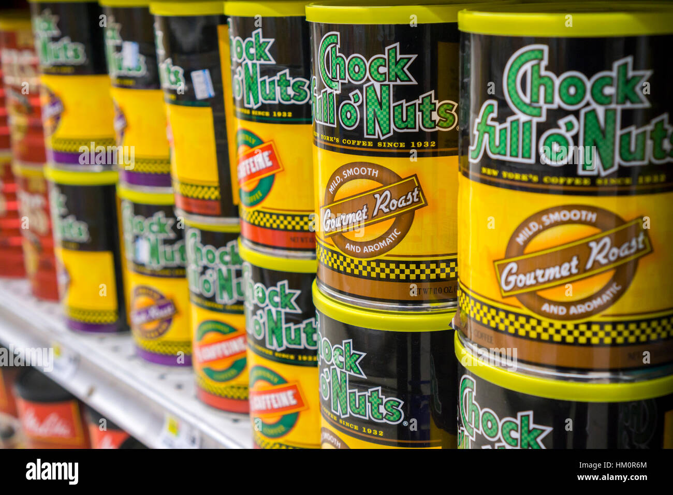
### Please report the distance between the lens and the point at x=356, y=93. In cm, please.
52.9

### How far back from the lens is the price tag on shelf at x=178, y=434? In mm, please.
711

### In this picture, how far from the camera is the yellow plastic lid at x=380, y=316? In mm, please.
550

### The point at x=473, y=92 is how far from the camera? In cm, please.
49.4

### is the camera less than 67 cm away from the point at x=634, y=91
Yes

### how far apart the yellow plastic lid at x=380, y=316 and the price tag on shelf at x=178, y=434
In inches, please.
8.6

